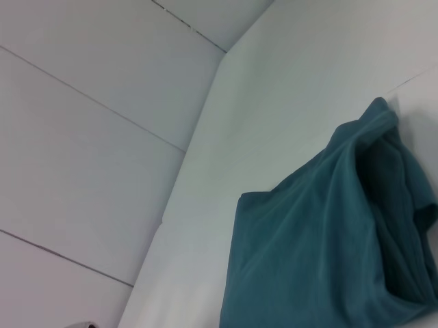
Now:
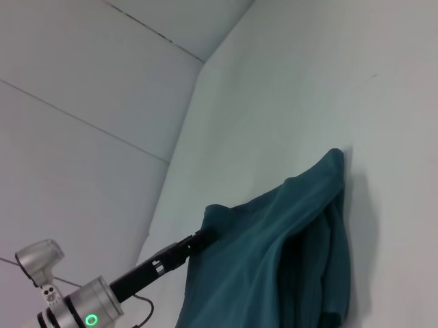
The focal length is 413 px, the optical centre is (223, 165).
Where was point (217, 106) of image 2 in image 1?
[237, 98]
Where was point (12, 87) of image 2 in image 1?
[35, 67]
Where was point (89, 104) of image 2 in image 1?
[109, 88]
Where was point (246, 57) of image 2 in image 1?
[270, 50]
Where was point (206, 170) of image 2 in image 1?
[223, 163]
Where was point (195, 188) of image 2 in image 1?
[211, 180]
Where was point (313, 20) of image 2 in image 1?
[344, 18]
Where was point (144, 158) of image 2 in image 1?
[161, 146]
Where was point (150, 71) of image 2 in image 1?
[171, 58]
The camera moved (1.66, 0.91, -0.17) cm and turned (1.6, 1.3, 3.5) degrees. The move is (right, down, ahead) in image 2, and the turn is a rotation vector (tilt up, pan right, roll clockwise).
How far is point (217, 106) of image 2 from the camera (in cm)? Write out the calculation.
Match in image 1: (237, 98)
Lens distortion: small
Corrected for the turn = (237, 98) rotated by (-1.6, -1.3, -3.5) degrees = (224, 109)
Parallax in x = 224 - 217 = 7 px, too small to triangulate
Estimated depth ≈ 96.8 cm
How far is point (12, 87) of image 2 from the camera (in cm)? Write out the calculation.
Match in image 1: (35, 67)
Lens distortion: small
Corrected for the turn = (35, 67) rotated by (-1.6, -1.3, -3.5) degrees = (19, 90)
Parallax in x = 19 - 12 = 7 px, too small to triangulate
Estimated depth ≈ 98.0 cm
